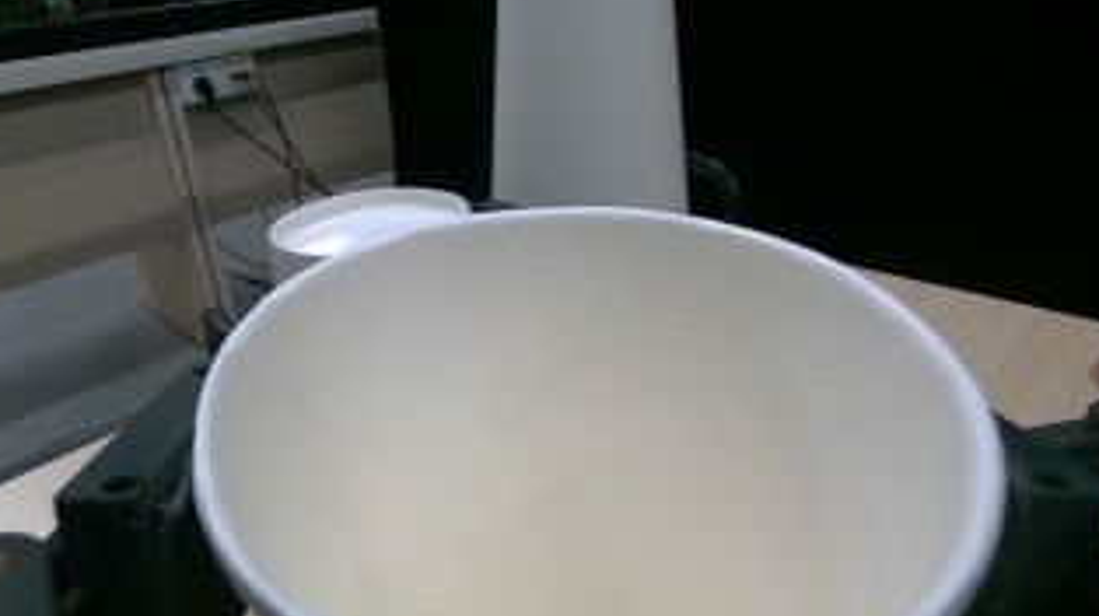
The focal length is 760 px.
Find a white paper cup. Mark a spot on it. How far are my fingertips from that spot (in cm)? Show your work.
Where the fingertips would meet: pixel (555, 379), depth ~ 11.2 cm
White paper cup: pixel (596, 449), depth ~ 10.3 cm
Forward = object depth - fingertip depth = 10.3 - 11.2 = -0.9 cm
Right of the fingertips ~ 0.5 cm
Down from the fingertips ~ 0.9 cm
Straight-line distance = sqrt(forward**2 + right**2 + down**2) = sqrt((-0.9)**2 + 0.5**2 + 0.9**2) = 1.4 cm
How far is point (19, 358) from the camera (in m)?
1.855
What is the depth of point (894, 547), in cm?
7.0
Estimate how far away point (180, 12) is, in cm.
102.3
